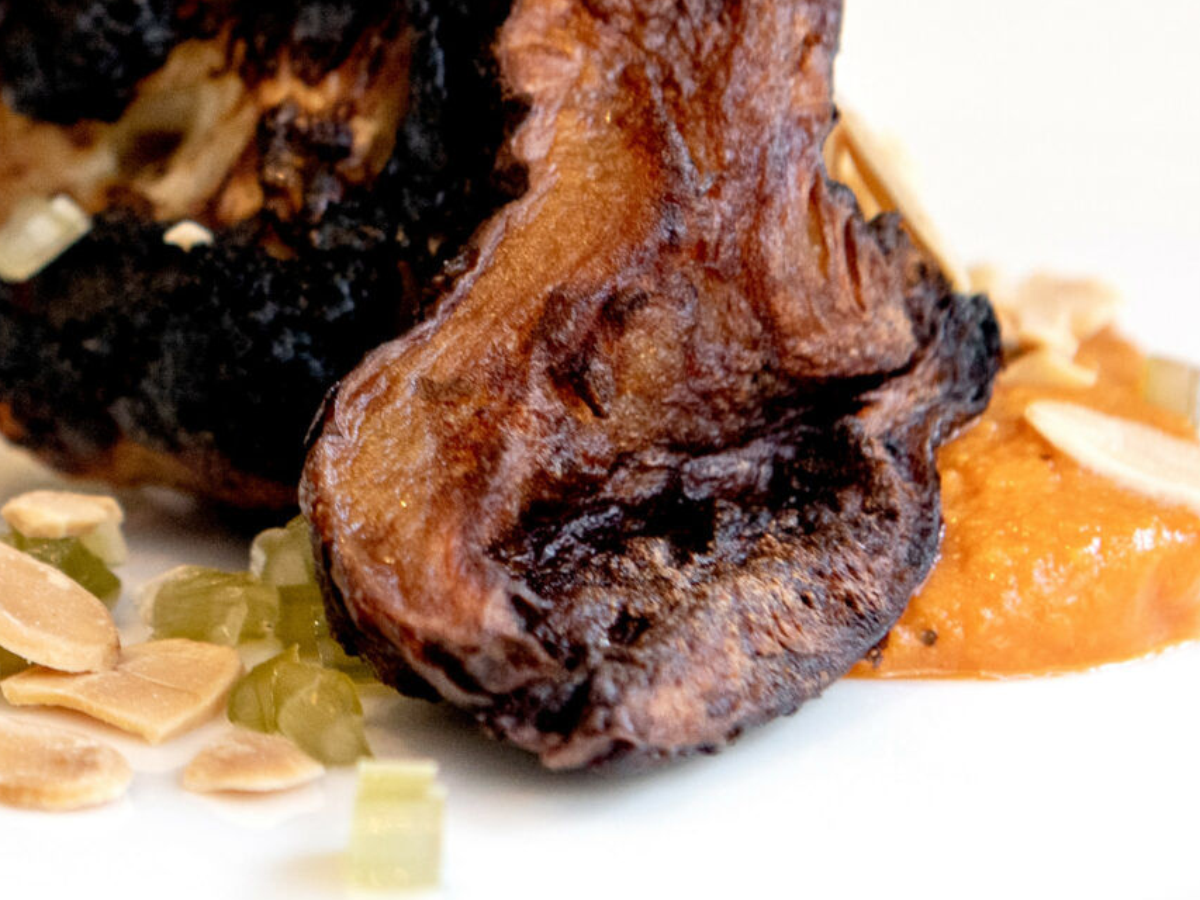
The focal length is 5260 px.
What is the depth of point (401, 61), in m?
0.363
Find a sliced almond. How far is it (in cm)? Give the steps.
Location: (141, 688)
Edges: (11, 699), (242, 678)
Size in the image = √((242 - 11)² + (699 - 678)²) = 232 px
Physical size ≈ 1.5 cm
Distance from the camera = focal length × physical size / size in the image = 5260 × 1.5 / 232 = 34.0 cm
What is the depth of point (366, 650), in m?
0.335
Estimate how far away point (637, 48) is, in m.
0.349
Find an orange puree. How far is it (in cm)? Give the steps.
Location: (1060, 549)
Edges: (861, 674), (1193, 429)
Size in the image = √((1193 - 861)² + (674 - 429)²) = 413 px
Physical size ≈ 2.8 cm
Distance from the camera = focal length × physical size / size in the image = 5260 × 2.8 / 413 = 35.7 cm
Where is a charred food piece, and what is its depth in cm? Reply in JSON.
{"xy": [660, 360], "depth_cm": 34.6}
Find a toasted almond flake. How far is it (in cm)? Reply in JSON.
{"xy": [1157, 461], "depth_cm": 36.7}
